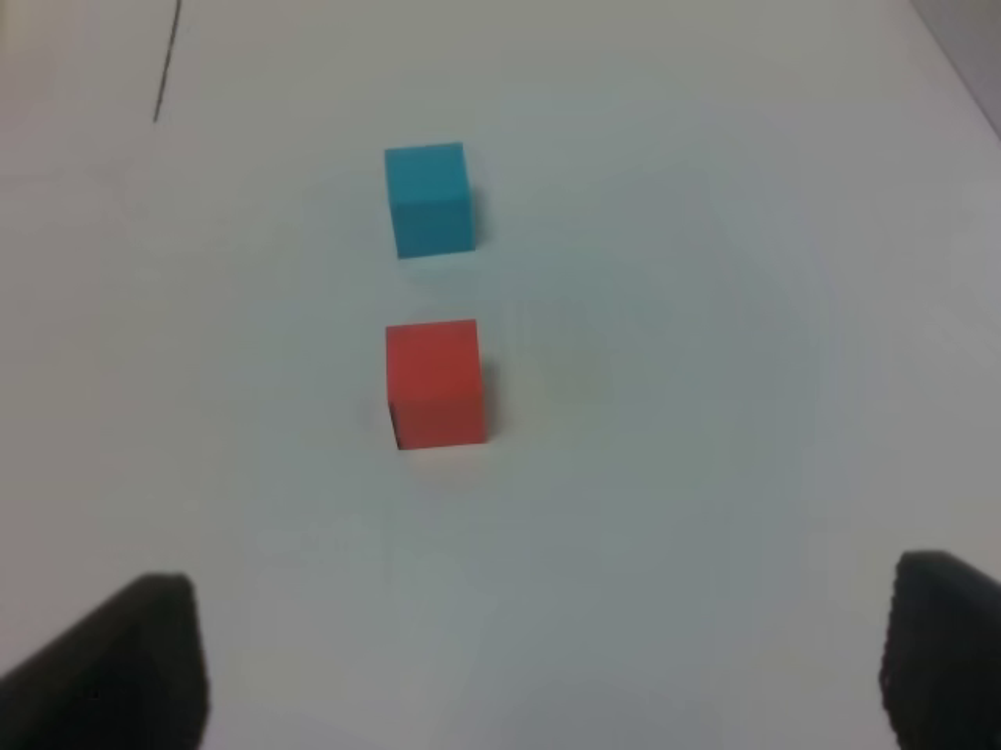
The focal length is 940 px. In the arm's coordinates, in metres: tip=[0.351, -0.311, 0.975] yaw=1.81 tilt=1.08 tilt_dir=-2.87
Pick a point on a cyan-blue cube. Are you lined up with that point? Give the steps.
Cyan-blue cube: pixel (429, 197)
Going straight down, the gripper lands: below the picture
Error right in the picture ≈ -0.049 m
Error up in the picture ≈ 0.308 m
Picture right, in the arm's axes = (cos(yaw), sin(yaw)) = (cos(1.81), sin(1.81)) = (-0.237, 0.972)
Picture up, in the arm's axes = (-sin(yaw), cos(yaw)) = (-0.972, -0.237)
Move = error right × picture right + error up × picture up = -0.049 × (-0.237, 0.972) + 0.308 × (-0.972, -0.237) = (-0.288, -0.121) m
New position = tip + move = (0.351, -0.311) + (-0.288, -0.121) = (0.063, -0.432) m
Distance to move = √((-0.288)² + (-0.121)²) = 0.312 m
Lined up (within 0.02 m)? 0.312 ≥ 0.02, so no
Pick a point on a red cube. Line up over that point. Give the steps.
Red cube: pixel (434, 383)
Going straight down, the gripper lands: below the picture
Error right in the picture ≈ -0.044 m
Error up in the picture ≈ 0.193 m
Picture right, in the arm's axes = (cos(yaw), sin(yaw)) = (cos(1.81), sin(1.81)) = (-0.237, 0.972)
Picture up, in the arm's axes = (-sin(yaw), cos(yaw)) = (-0.972, -0.237)
Move = error right × picture right + error up × picture up = -0.044 × (-0.237, 0.972) + 0.193 × (-0.972, -0.237) = (-0.177, -0.089) m
New position = tip + move = (0.351, -0.311) + (-0.177, -0.089) = (0.174, -0.400) m
Distance to move = √((-0.177)² + (-0.089)²) = 0.198 m
Lined up already (within 0.02 m)? 0.198 ≥ 0.02, so no
